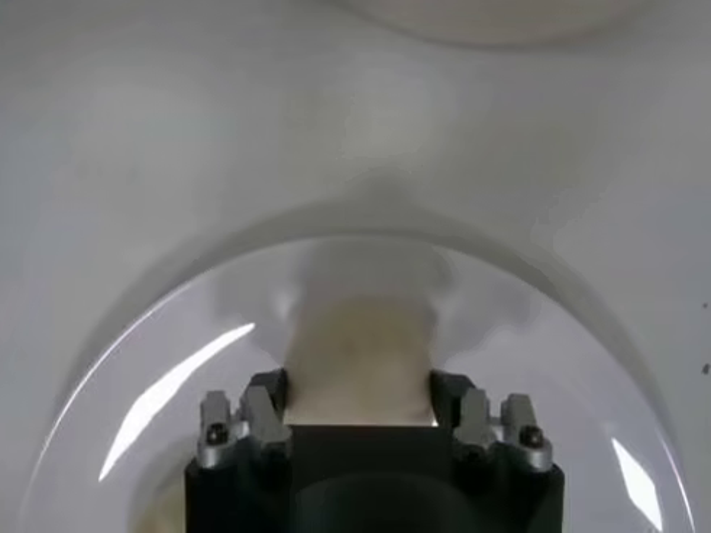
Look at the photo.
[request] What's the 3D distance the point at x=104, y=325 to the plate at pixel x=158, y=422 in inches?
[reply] 2.3 in
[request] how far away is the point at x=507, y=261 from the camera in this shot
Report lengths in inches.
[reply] 9.9 in
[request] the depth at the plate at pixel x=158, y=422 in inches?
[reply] 9.2 in
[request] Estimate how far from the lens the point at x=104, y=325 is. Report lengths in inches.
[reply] 9.6 in
